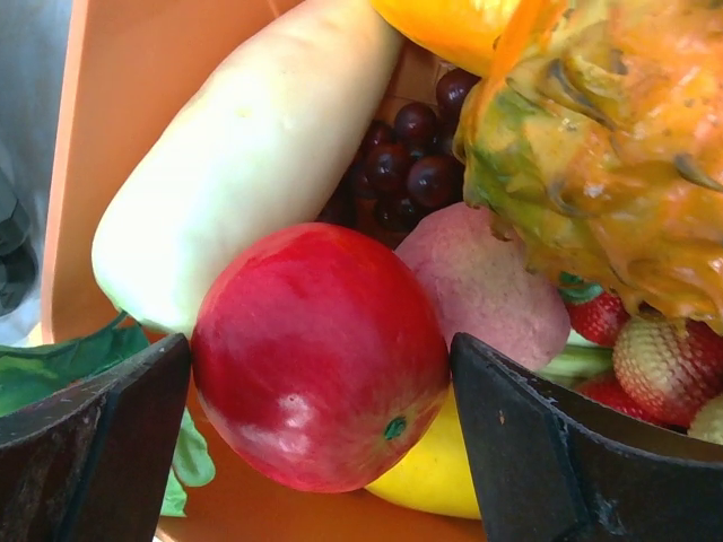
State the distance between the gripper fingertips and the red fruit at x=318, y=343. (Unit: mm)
About 26 mm.
